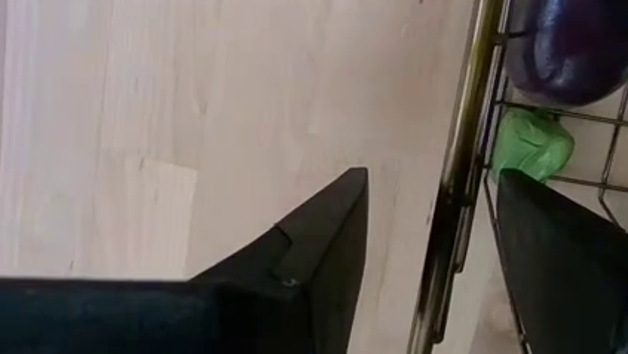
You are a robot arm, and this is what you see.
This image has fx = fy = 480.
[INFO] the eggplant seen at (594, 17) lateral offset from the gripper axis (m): right by 0.05
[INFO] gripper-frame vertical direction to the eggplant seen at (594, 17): up
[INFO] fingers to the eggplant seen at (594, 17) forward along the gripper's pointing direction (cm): 4
